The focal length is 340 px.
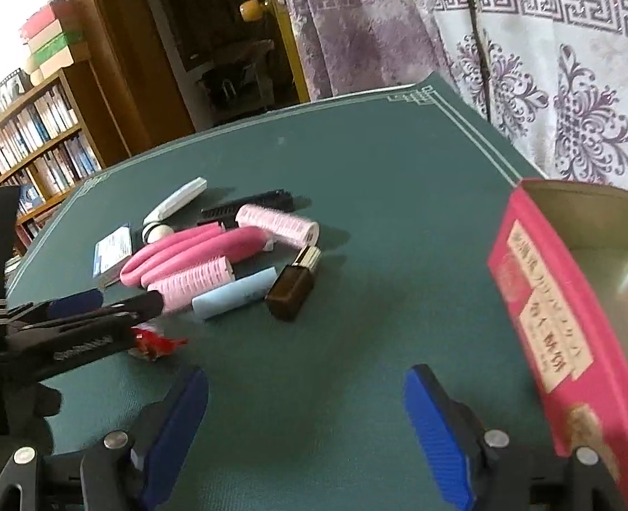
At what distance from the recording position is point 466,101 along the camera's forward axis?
455 millimetres

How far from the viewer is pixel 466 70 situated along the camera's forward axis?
0.395 metres

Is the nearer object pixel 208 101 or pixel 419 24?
pixel 419 24

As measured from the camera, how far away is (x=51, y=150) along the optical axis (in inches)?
46.49

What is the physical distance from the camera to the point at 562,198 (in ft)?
0.601

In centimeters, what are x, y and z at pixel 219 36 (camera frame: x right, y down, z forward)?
(-95.0, -227.4, 292.2)

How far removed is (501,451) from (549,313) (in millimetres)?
101

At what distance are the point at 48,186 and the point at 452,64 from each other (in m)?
1.714

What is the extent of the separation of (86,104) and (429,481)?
160.9 centimetres

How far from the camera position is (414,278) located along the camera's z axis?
9.47 inches

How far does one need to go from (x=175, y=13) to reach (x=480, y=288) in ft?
11.869

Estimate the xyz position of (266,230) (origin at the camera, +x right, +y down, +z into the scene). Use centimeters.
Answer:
(-4.0, -2.1, 28.7)

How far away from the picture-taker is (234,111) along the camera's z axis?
3.128m

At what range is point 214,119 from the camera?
3.097m

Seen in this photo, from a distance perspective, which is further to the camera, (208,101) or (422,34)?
(208,101)

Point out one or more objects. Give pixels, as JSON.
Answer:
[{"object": "red tin", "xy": [609, 403]}]

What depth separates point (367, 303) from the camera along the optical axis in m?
0.233

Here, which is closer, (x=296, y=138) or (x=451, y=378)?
(x=451, y=378)
